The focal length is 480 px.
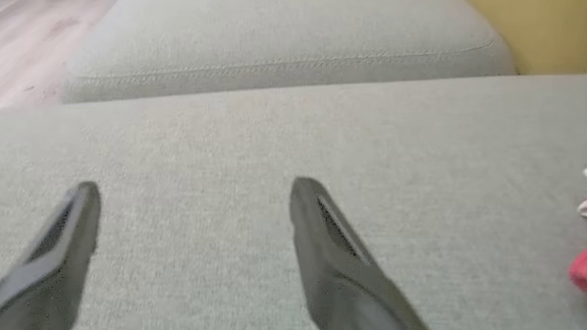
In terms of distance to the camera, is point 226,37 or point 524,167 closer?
point 524,167

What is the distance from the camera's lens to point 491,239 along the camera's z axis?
0.246m

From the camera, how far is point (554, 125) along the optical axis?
0.345 m

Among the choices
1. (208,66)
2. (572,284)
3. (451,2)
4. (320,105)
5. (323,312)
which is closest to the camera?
(323,312)

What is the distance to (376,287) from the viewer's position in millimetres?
82

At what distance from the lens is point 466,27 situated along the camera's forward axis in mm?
609

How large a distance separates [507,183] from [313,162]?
101 mm

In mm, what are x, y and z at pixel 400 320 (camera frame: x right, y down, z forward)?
(15, 23, 76)

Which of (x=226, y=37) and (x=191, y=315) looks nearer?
(x=191, y=315)

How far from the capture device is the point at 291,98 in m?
0.395

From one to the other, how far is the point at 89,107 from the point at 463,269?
1.023 ft

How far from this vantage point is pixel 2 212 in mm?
249

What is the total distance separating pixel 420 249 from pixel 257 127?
146 millimetres

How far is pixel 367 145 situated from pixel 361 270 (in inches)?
9.22

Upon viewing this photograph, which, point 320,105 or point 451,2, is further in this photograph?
point 451,2

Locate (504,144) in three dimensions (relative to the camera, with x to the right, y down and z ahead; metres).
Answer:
(0.122, -0.012, 0.319)

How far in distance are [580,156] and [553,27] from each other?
328 millimetres

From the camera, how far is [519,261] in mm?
235

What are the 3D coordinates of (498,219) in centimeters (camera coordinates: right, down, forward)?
(9.6, 2.6, 25.8)

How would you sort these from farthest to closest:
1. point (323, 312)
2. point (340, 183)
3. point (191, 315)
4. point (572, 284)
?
1. point (340, 183)
2. point (572, 284)
3. point (191, 315)
4. point (323, 312)

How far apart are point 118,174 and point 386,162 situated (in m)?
0.159

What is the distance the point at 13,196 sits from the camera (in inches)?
10.34

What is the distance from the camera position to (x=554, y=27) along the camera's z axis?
580 mm
